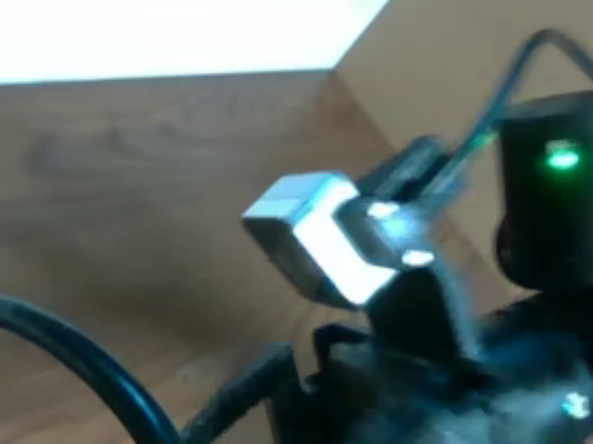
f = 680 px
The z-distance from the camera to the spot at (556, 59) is 85.6 centimetres.
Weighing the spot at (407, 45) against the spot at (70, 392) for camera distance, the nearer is the spot at (70, 392).
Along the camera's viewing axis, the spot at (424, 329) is 24.6 centimetres out.
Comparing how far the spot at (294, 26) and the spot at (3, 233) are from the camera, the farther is the spot at (294, 26).
